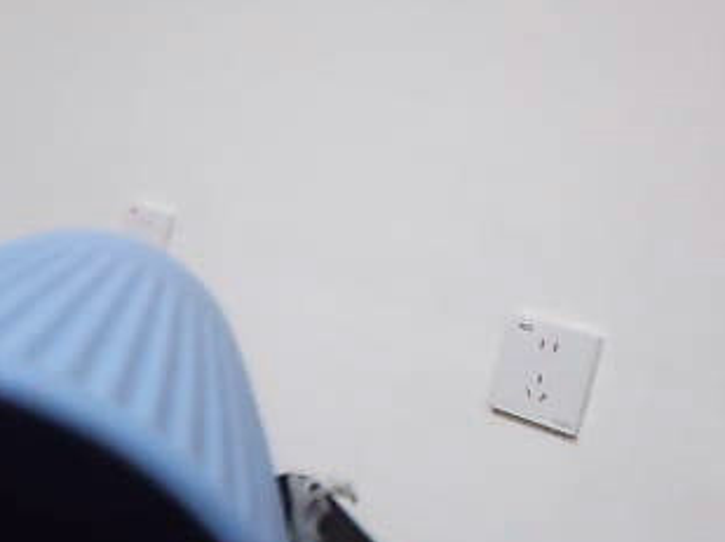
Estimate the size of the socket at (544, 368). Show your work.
Physical span ~ 9.4 cm
Endpoints: (530, 426), (558, 319)
Span in pixels = sqrt((558 - 530)**2 + (426 - 319)**2) = 111 px
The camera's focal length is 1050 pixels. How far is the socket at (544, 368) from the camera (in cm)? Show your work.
Distance from the camera = focal length * physical span / span in pixels = 1050 * 9.4 / 111 = 88.9 cm
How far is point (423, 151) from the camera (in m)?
0.959
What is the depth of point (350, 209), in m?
1.000
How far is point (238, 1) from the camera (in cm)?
105.1
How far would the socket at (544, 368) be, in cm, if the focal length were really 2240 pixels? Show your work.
Distance from the camera = focal length * physical span / span in pixels = 2240 * 9.4 / 111 = 189.7 cm
